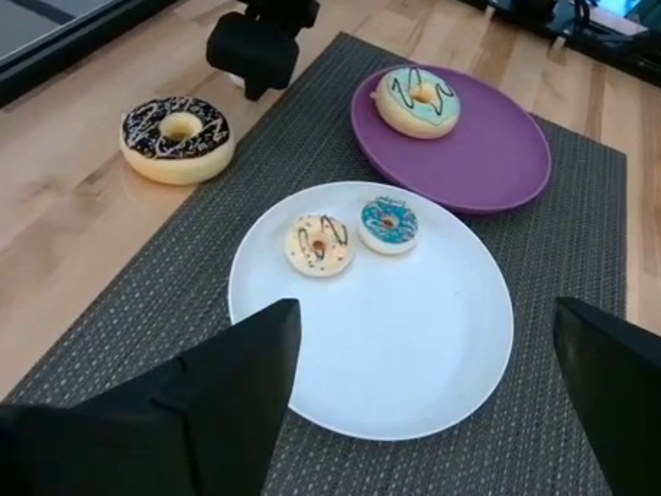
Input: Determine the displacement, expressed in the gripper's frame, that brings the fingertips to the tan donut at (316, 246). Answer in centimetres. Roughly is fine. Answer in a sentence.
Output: In gripper coordinates, the offset from the fingertips to the tan donut at (316, 246) is 6 cm left, 6 cm down and 21 cm forward.
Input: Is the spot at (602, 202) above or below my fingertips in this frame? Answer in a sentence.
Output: In the frame, the spot at (602, 202) is above the fingertips.
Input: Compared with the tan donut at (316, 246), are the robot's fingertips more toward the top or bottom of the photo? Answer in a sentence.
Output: The robot's fingertips are nearer the bottom of the photo than the tan donut at (316, 246).
